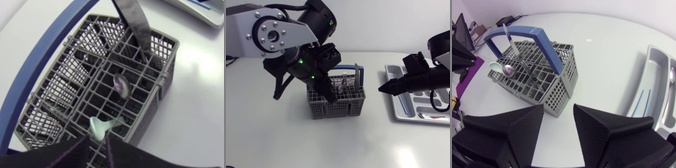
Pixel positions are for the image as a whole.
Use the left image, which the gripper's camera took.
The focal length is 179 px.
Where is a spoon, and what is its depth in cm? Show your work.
Location: (121, 84)
Edge pixels: (115, 74), (127, 97)
Apparent size = √((127 − 115)² + (97 − 74)²) = 26 px
Actual size ≈ 2.6 cm
Distance = focal length × actual size / apparent size = 179 × 2.6 / 26 = 17.9 cm
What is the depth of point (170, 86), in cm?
31.0
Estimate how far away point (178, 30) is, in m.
0.34
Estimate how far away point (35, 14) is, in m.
0.50
